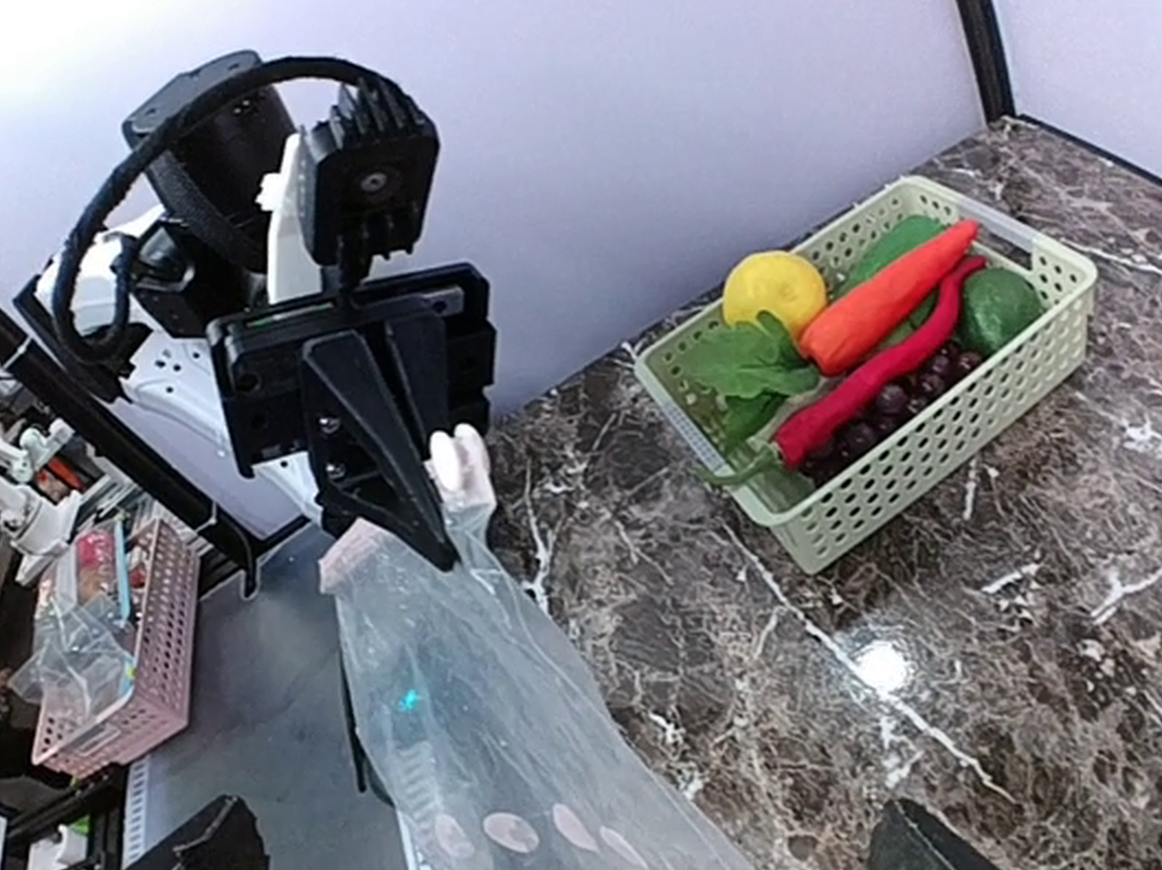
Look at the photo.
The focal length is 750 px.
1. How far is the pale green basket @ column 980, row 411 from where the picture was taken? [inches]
17.1 in
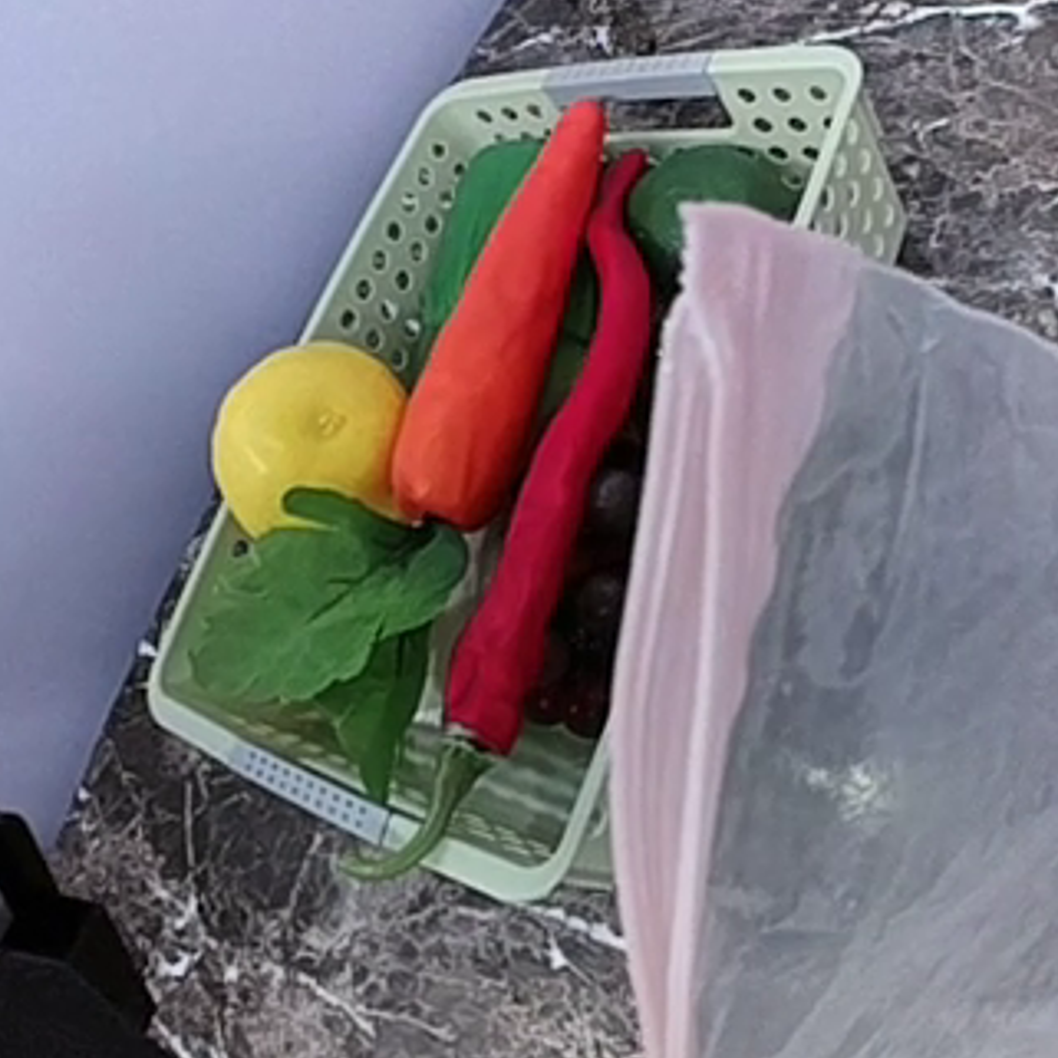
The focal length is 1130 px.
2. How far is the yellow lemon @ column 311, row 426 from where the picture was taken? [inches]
14.3 in
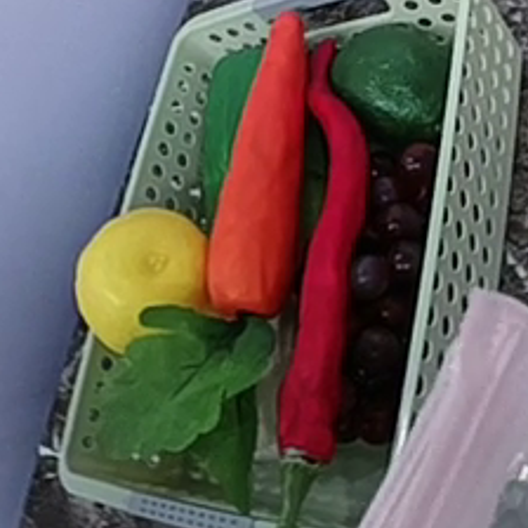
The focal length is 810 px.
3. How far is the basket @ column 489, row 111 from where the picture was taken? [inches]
14.9 in
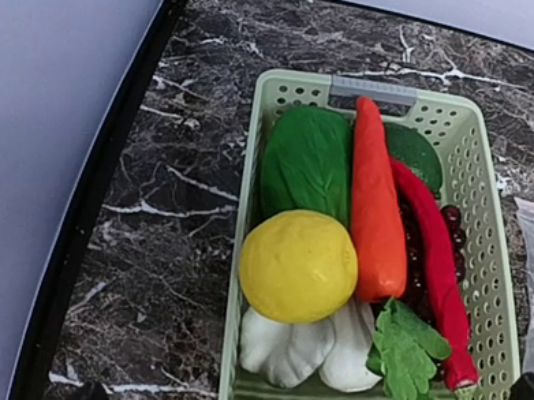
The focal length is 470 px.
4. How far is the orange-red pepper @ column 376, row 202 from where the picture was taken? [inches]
13.2 in
